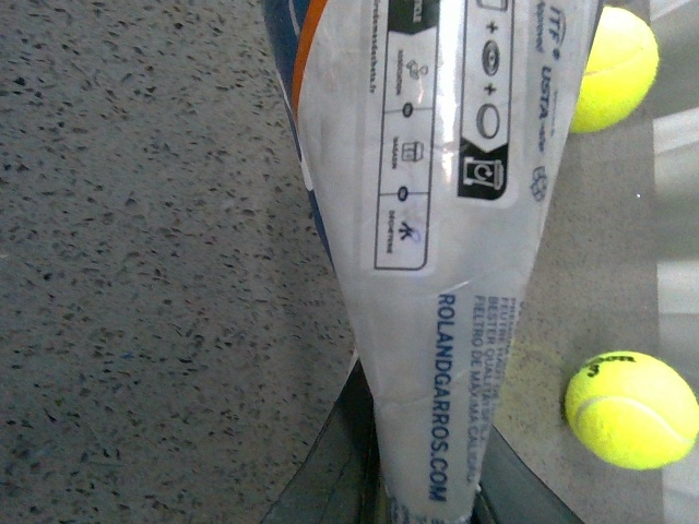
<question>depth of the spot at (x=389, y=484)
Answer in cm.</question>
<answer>Estimated at 6.6 cm.</answer>
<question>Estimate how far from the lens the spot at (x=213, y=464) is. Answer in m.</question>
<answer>Close to 0.123 m.</answer>
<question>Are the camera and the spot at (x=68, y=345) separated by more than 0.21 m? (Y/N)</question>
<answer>N</answer>
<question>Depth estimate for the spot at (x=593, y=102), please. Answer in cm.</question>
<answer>About 22.4 cm.</answer>
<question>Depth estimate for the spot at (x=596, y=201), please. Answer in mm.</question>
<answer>It's roughly 325 mm from the lens.</answer>
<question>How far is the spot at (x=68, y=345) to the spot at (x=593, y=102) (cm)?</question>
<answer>25.1 cm or so.</answer>
